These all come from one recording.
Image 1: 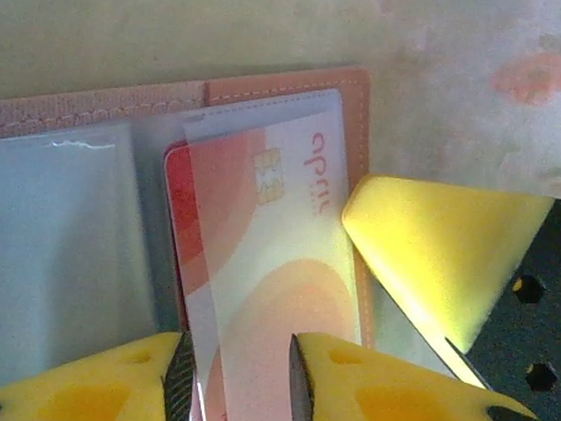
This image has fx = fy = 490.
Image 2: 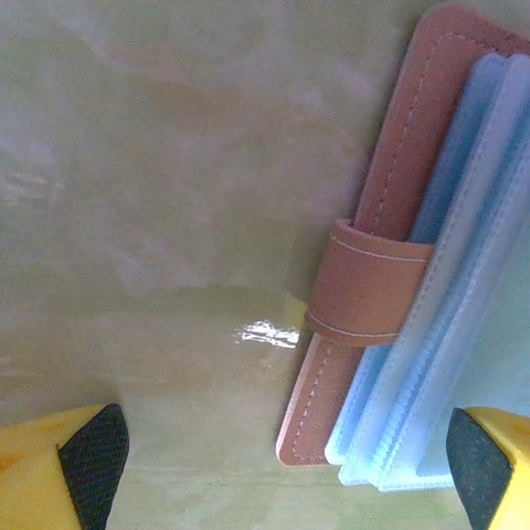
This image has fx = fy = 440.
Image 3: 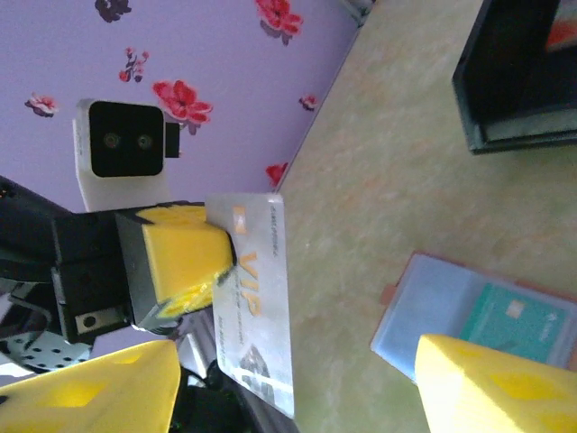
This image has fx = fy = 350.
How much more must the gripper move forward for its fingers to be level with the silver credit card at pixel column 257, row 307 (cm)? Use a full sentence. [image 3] The gripper's remaining advance to be level with the silver credit card at pixel column 257, row 307 is 4.6 centimetres.
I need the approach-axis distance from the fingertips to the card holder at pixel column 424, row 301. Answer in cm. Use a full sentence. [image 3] Along the tool axis, the card holder at pixel column 424, row 301 sits beyond the tool tip by 16.6 centimetres.
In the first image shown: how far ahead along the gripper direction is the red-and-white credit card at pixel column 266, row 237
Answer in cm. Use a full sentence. The red-and-white credit card at pixel column 266, row 237 lies ahead of the gripper tips, along the gripper axis, by 2.3 centimetres.
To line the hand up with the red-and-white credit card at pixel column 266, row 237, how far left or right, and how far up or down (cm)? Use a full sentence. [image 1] The planar move that aligns the end effector with the red-and-white credit card at pixel column 266, row 237 is 0.6 centimetres right and 0.4 centimetres up.
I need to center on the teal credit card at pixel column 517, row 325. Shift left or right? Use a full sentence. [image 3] The teal credit card at pixel column 517, row 325 is positioned to the gripper's right.
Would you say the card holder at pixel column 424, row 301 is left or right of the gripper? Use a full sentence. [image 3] To reach the card holder at pixel column 424, row 301, the hand has to go right.
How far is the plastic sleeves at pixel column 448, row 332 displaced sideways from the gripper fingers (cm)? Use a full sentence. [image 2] Measured left/right from the fingertips, the plastic sleeves at pixel column 448, row 332 sits 3.2 centimetres right.
